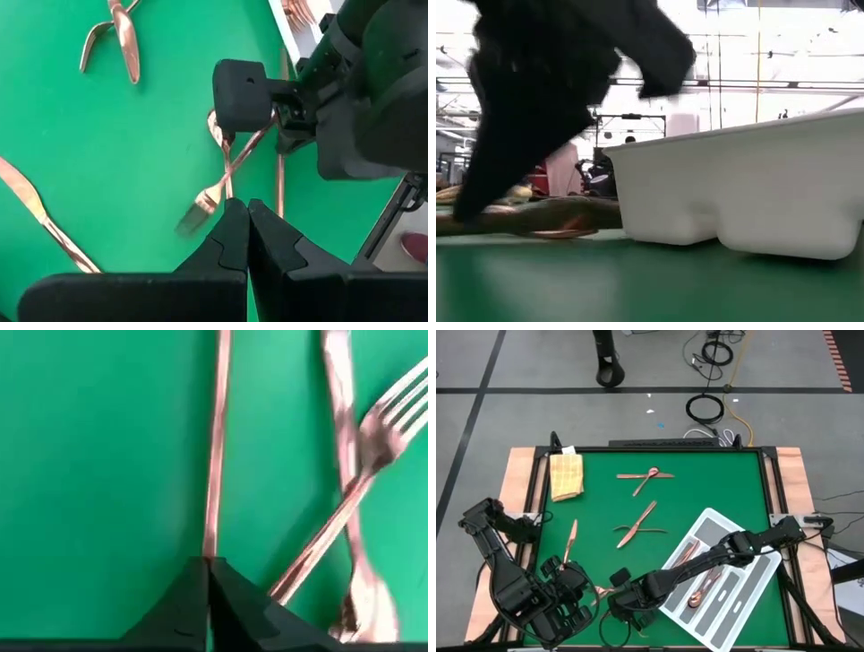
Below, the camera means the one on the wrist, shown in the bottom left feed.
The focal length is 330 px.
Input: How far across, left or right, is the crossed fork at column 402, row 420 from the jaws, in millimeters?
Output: 78 to the right
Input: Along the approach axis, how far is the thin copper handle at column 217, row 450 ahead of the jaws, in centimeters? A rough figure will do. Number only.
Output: 2
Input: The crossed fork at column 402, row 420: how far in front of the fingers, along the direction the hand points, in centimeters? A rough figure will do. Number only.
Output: 4
